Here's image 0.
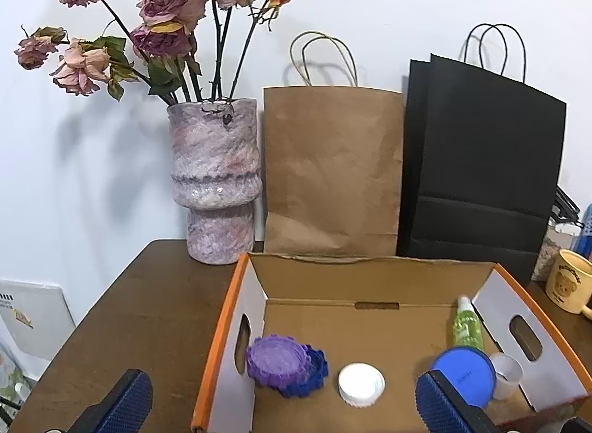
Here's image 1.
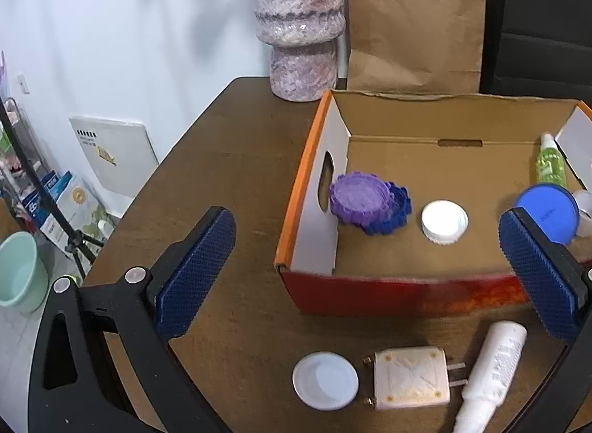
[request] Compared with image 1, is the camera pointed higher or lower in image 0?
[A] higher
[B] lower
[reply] A
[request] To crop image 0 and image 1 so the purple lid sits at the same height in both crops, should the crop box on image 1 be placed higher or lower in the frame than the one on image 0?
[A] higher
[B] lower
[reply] A
